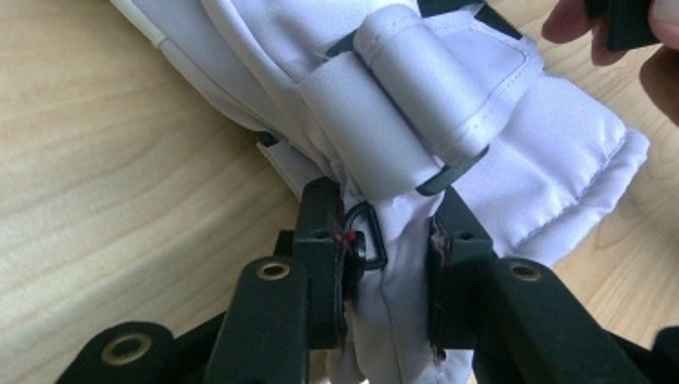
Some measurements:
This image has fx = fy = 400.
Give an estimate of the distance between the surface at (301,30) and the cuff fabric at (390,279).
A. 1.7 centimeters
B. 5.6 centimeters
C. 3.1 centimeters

B

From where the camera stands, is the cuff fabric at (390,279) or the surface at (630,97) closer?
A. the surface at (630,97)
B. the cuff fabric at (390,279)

B

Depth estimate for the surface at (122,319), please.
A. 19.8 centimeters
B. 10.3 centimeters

B

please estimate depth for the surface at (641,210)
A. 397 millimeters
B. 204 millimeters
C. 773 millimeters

B

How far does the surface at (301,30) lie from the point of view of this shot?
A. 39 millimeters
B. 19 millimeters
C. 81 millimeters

C

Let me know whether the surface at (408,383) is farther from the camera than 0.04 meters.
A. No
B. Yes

B

